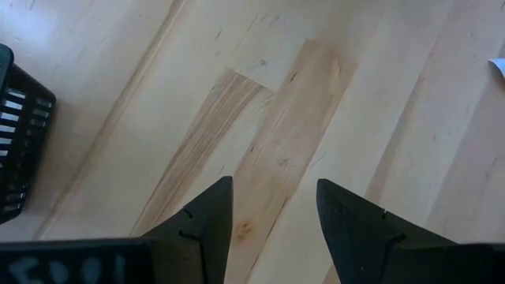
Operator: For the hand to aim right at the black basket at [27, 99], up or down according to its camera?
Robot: up
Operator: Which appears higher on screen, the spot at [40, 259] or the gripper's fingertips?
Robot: The gripper's fingertips
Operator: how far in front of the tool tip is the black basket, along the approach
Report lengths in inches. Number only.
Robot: 2.2
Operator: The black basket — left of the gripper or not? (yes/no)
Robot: Yes
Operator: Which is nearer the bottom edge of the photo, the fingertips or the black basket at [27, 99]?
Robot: The fingertips
